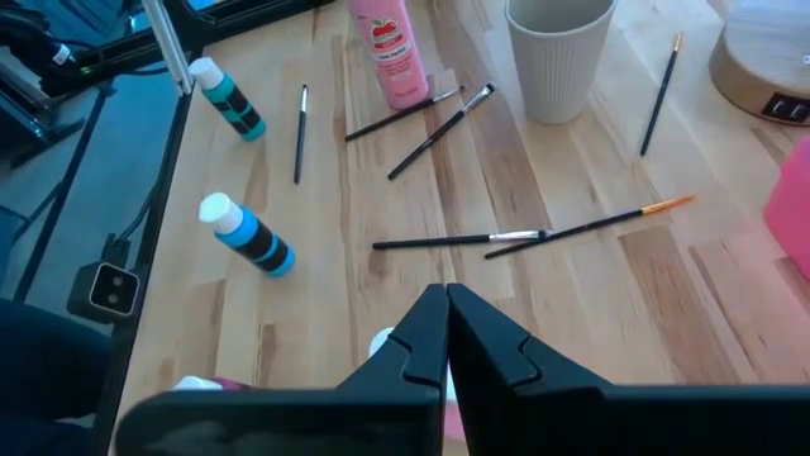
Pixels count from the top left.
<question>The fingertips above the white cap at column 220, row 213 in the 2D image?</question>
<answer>No.</answer>
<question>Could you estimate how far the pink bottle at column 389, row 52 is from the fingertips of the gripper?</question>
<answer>The fingertips are 33.8 centimeters from the pink bottle at column 389, row 52.</answer>
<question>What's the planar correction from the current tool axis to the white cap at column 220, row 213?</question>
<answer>The in-plane displacement from the gripper axis to the white cap at column 220, row 213 amounts to 15.7 centimeters left and 4.3 centimeters down.</answer>
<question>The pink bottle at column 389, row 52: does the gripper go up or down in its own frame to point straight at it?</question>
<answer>In gripper coordinates, the vertical direction toward the pink bottle at column 389, row 52 is up.</answer>
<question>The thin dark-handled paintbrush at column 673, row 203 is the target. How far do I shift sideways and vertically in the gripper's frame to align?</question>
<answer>The in-plane displacement from the gripper axis to the thin dark-handled paintbrush at column 673, row 203 amounts to 19.8 centimeters right and 4.0 centimeters down.</answer>
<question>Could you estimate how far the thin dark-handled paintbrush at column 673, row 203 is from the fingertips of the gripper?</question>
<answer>The fingertips are 29.7 centimeters from the thin dark-handled paintbrush at column 673, row 203.</answer>
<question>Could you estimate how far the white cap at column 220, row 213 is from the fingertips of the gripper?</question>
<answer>The fingertips are 25.6 centimeters from the white cap at column 220, row 213.</answer>
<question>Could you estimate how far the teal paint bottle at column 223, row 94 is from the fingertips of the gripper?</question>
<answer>The fingertips are 42.6 centimeters from the teal paint bottle at column 223, row 94.</answer>
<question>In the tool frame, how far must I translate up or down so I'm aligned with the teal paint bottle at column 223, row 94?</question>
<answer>In gripper coordinates, the vertical correction needed to align with the teal paint bottle at column 223, row 94 is 3.6 centimeters up.</answer>
